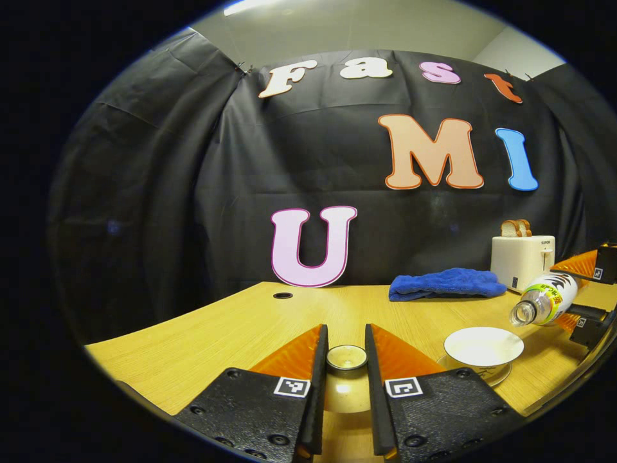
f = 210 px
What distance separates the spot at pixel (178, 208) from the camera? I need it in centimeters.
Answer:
53.1 centimeters from the camera.
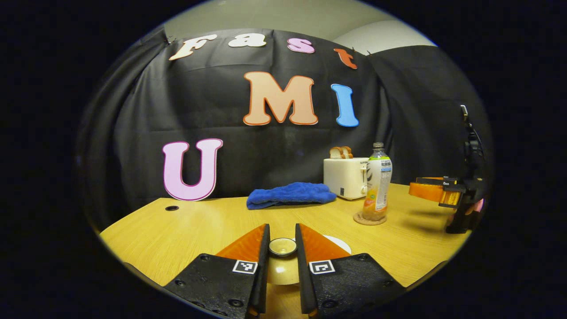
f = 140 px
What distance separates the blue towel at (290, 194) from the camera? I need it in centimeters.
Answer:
46.2 centimeters from the camera.
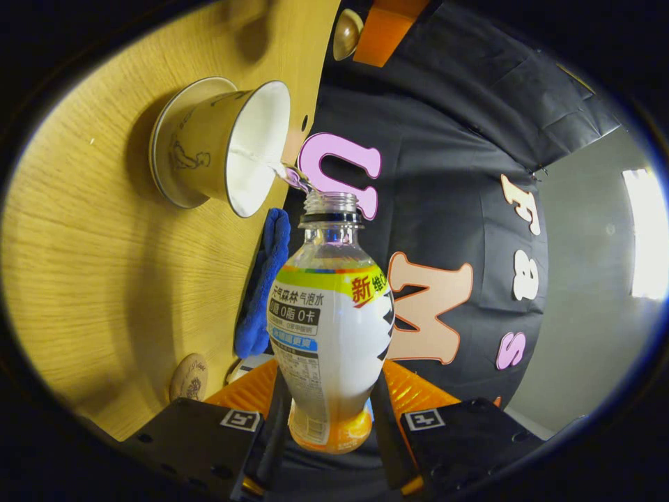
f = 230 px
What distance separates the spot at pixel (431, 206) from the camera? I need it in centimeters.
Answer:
72.1 centimeters from the camera.
